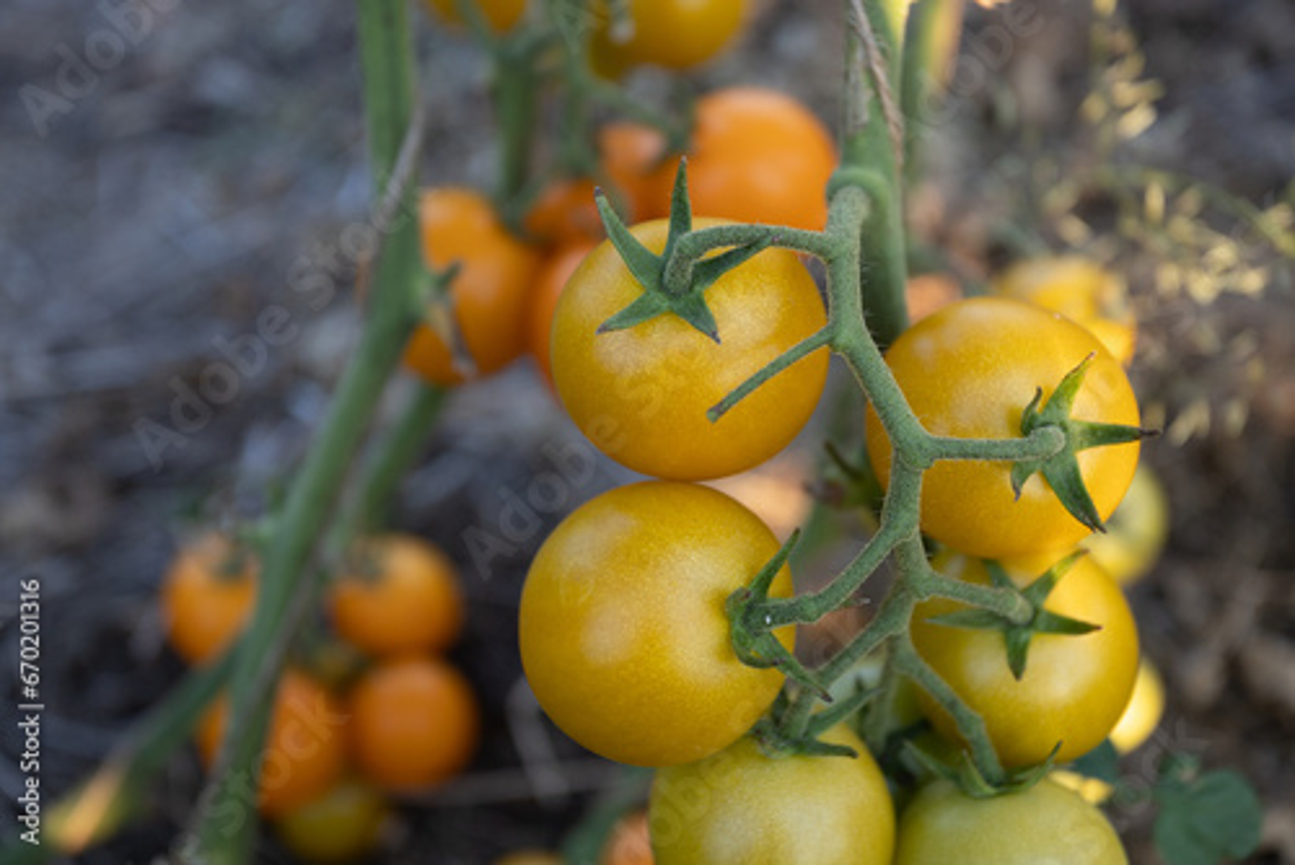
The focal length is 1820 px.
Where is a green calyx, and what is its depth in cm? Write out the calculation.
Position in the image: (656, 268)
Endpoints: (599, 190), (716, 340)
Span in pixels = √((716 - 599)² + (340 - 190)²) = 190 px
Actual span ≈ 2.0 cm
Depth = focal length · actual span / span in pixels = 1820 · 2.0 / 190 = 19.2 cm
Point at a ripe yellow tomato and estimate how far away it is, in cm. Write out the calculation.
Position in the image: (648, 622)
Endpoints: (633, 762), (661, 483)
Span in pixels = √((661 - 633)² + (762 - 483)²) = 280 px
Actual span ≈ 3.1 cm
Depth = focal length · actual span / span in pixels = 1820 · 3.1 / 280 = 20.1 cm
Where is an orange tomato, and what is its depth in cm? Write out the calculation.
Position in the image: (472, 286)
Endpoints: (470, 190), (477, 376)
Span in pixels = √((477 - 470)² + (376 - 190)²) = 186 px
Actual span ≈ 3.1 cm
Depth = focal length · actual span / span in pixels = 1820 · 3.1 / 186 = 30.3 cm
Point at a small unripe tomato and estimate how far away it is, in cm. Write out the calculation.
Position in the image: (1052, 664)
Endpoints: (912, 643), (1135, 677)
Span in pixels = √((1135 - 912)² + (677 - 643)²) = 226 px
Actual span ≈ 2.6 cm
Depth = focal length · actual span / span in pixels = 1820 · 2.6 / 226 = 20.9 cm
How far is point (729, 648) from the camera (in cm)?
19.8
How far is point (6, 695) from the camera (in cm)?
37.2
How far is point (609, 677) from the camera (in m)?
0.198
